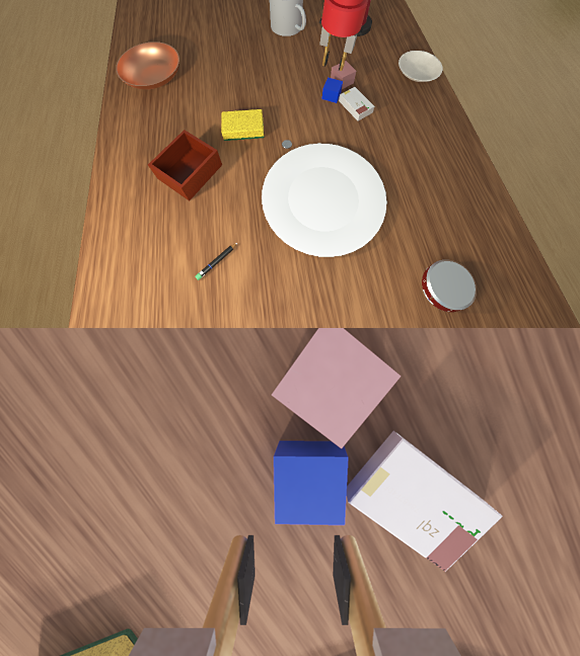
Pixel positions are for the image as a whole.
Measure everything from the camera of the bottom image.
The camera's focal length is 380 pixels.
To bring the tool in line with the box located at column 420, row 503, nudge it right.
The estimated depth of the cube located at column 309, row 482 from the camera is eight inches.
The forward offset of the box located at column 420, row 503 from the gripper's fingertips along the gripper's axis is three inches.
